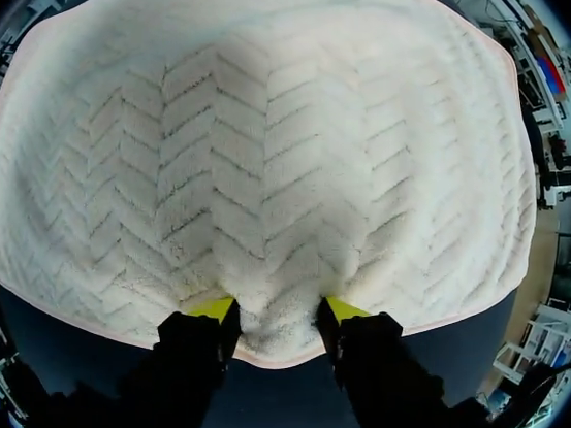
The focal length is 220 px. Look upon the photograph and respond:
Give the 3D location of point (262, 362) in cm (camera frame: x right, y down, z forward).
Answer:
(-1.2, 8.0, 9.7)

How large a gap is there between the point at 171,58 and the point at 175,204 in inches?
3.63

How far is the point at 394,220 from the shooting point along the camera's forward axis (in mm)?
101

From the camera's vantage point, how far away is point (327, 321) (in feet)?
0.276

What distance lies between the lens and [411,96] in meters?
0.103

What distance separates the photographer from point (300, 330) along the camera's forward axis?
97 millimetres

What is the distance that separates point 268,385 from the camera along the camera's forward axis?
99 millimetres

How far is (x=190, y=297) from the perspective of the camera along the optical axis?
0.308 feet

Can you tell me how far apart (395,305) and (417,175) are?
7.3 cm

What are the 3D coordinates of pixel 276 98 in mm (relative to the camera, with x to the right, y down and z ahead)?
(-4, -57, 96)

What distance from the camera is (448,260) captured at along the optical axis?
104mm

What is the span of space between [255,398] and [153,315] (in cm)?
8.1

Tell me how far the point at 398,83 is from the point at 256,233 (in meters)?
0.121

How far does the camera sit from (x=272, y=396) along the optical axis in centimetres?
9.9
